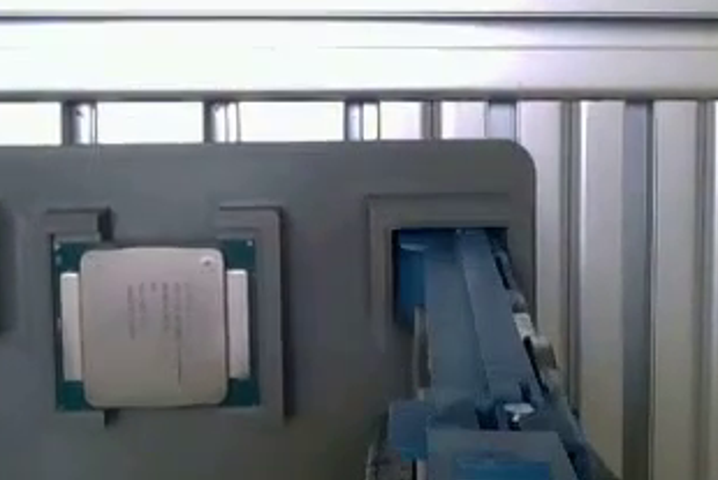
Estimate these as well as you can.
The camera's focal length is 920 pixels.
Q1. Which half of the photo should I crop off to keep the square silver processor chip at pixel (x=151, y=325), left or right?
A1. Right.

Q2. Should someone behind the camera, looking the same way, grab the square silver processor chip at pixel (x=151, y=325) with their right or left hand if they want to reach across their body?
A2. Right.

